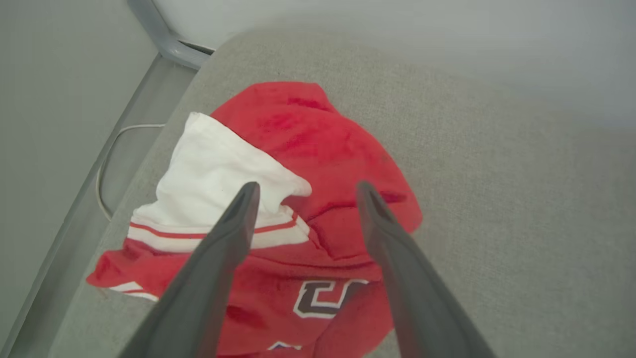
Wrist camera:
Can you measure the spot at pixel column 492, row 203 to the spot at pixel column 209, row 135, in cm? Just about 23.5cm.
How far from the camera would you say the spot at pixel column 492, row 203 is, in cm? Depth: 20.8cm.
So how far away from us is the spot at pixel column 339, row 176 in this picture, in cm? Somewhere near 14.8cm.
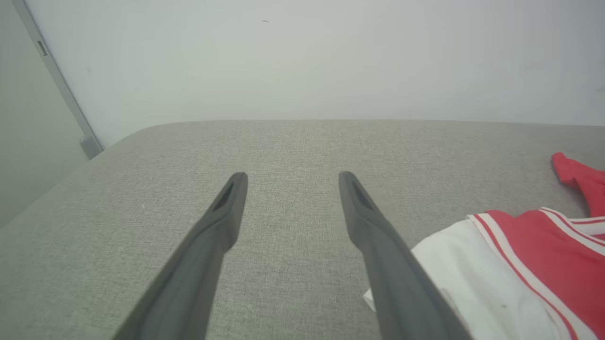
Can you measure the spot at pixel column 544, row 179 to the spot at pixel column 474, row 241, in cm? Just about 18.3cm.
How far from the camera would you say the spot at pixel column 182, row 30 is, in cm? Depth: 54.8cm.
So how far away from us is the spot at pixel column 262, row 310 in this picture, in cm? Somewhere near 16.5cm.
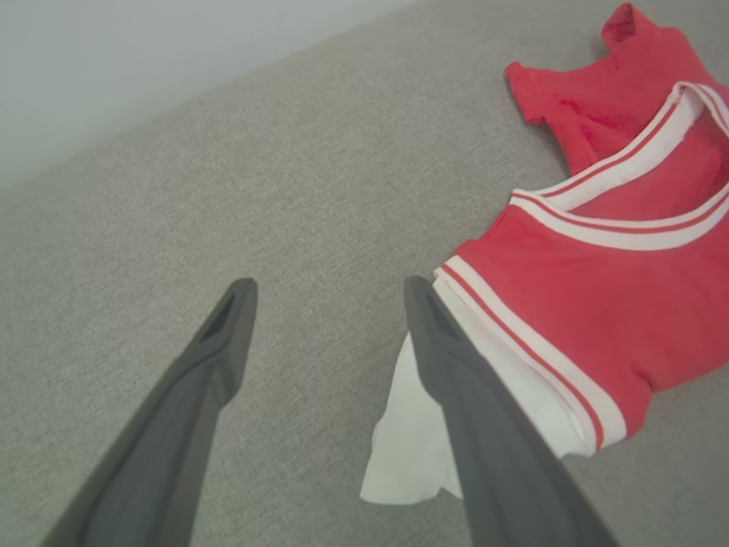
Can you measure the spot at pixel column 372, row 32 to the spot at pixel column 594, row 356, in cm? Just about 35.3cm.
How far from the camera would you say the spot at pixel column 545, row 80 is, in cm? Depth: 30.7cm.
So how far away from us is the spot at pixel column 272, row 231 in this picture, in cm? Somewhere near 25.3cm.
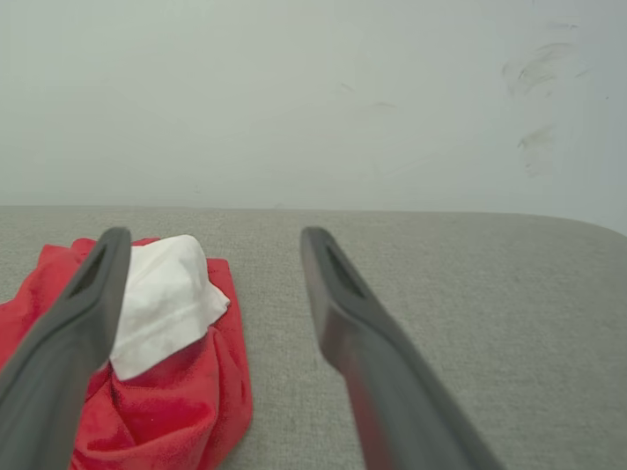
Can you measure the spot at pixel column 98, row 392 to the spot at pixel column 593, row 343, in cm? Just about 31.1cm.
How far from the camera would you say the spot at pixel column 3, row 414 is, in cm? Depth: 5.5cm.
So how far away from us is the spot at pixel column 402, row 169 in this picture, in cm? Somewhere near 67.3cm.
